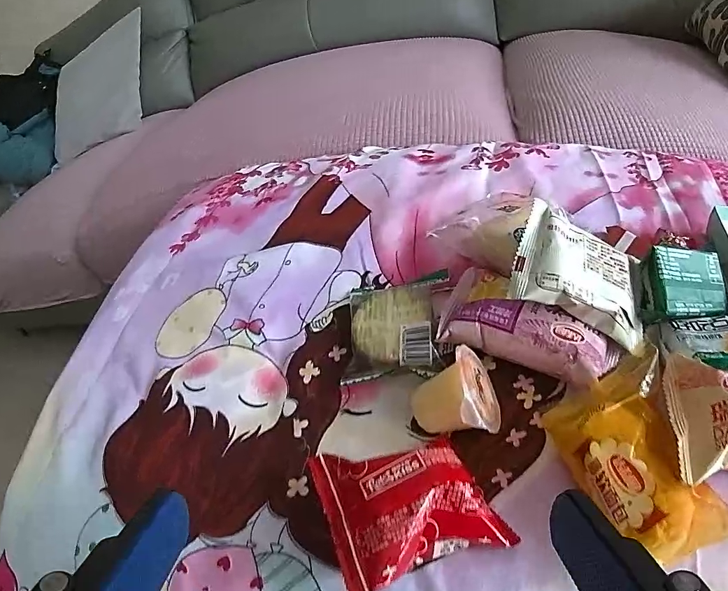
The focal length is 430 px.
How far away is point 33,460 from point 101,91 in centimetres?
115.3

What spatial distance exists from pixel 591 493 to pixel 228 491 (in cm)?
19.5

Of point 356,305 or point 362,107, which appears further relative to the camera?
point 362,107

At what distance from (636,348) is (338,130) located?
45.2 centimetres

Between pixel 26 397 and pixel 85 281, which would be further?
pixel 26 397

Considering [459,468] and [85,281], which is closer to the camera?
[459,468]

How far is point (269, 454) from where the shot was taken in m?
0.234

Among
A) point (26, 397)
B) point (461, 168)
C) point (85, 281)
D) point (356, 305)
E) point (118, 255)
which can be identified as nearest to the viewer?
point (356, 305)

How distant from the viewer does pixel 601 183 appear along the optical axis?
0.326 m

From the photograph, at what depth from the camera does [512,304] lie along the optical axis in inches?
8.77

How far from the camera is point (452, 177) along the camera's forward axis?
37.0 centimetres

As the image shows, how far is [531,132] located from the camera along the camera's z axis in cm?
47.7

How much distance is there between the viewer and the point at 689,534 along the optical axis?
0.119 metres

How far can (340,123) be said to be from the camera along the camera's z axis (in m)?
0.549

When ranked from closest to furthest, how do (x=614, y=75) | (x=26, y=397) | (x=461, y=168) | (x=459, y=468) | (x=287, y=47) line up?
(x=459, y=468), (x=461, y=168), (x=614, y=75), (x=287, y=47), (x=26, y=397)

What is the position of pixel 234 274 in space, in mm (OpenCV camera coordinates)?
(-104, -19, 337)

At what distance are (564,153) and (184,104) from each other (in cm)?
105.3

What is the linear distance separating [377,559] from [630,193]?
1.119 ft

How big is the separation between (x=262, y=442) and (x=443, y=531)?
0.124 metres

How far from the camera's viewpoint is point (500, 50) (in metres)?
0.827

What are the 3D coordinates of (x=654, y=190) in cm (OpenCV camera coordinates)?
(25.2, -10.4, 30.8)

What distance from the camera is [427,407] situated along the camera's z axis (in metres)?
0.213

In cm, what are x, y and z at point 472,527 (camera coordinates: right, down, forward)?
(4.7, 9.9, 16.1)
